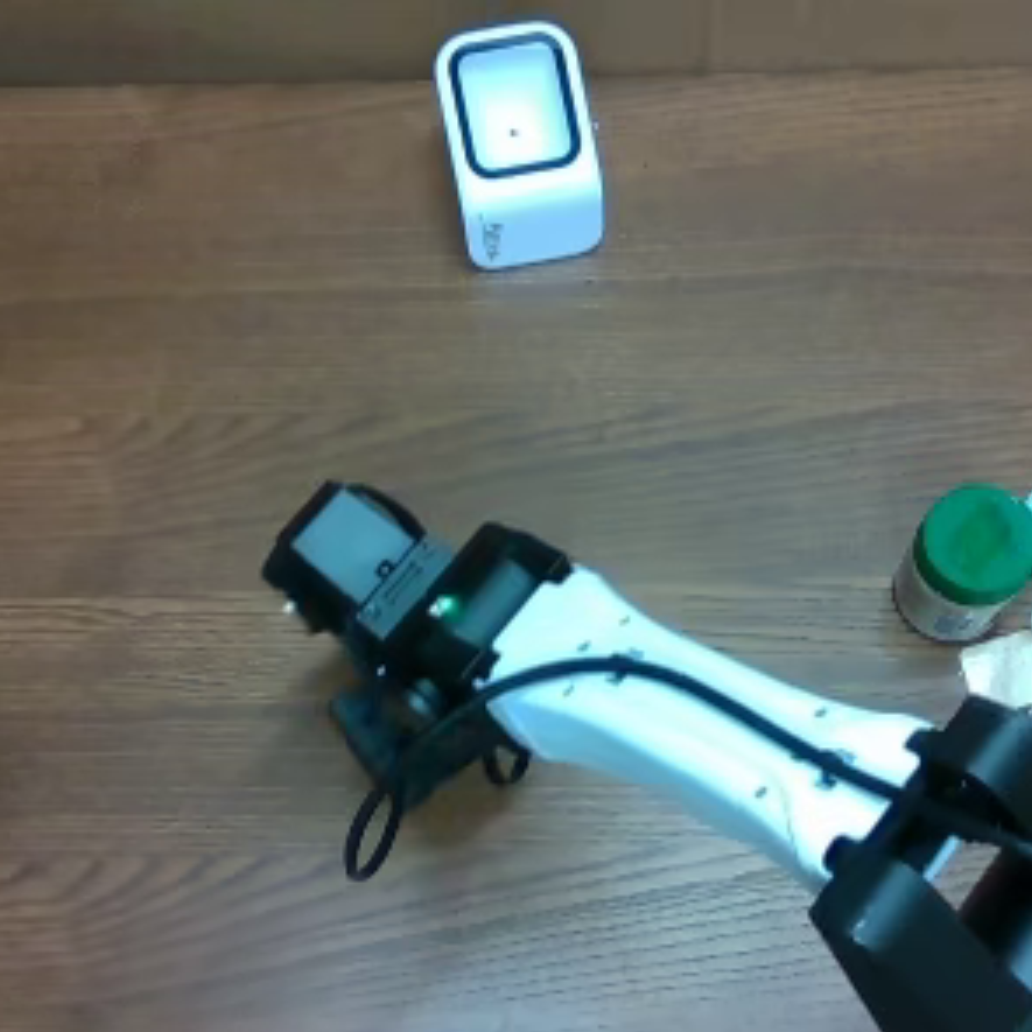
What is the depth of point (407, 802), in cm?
78.5
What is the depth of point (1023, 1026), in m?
0.492
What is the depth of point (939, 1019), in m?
0.479
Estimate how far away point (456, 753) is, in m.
0.793
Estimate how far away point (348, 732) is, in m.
0.787
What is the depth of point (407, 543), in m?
0.686
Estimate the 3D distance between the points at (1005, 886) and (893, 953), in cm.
7.9
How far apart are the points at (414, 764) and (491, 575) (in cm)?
19.1
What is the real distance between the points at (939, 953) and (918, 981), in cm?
1.1
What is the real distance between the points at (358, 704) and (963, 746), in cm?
37.4
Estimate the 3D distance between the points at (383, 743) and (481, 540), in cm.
18.2
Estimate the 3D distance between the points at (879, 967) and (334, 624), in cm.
31.8
